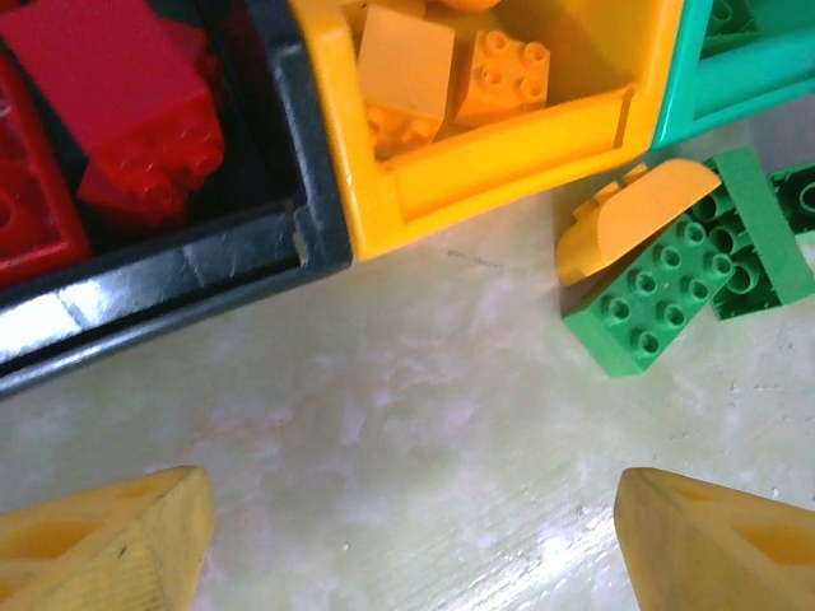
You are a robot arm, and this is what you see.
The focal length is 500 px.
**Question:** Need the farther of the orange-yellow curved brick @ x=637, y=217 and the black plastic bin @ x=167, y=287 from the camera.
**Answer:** The orange-yellow curved brick.

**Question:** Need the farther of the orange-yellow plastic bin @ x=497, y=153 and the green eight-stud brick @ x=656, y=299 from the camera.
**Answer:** The green eight-stud brick.

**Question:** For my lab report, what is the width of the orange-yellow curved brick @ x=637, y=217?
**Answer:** 2.0 cm.

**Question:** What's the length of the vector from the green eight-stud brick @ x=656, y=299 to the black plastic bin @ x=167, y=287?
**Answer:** 16.5 cm.

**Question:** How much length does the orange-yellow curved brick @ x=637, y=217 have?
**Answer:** 6.3 cm.

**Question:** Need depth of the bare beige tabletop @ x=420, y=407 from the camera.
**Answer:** 18.0 cm.

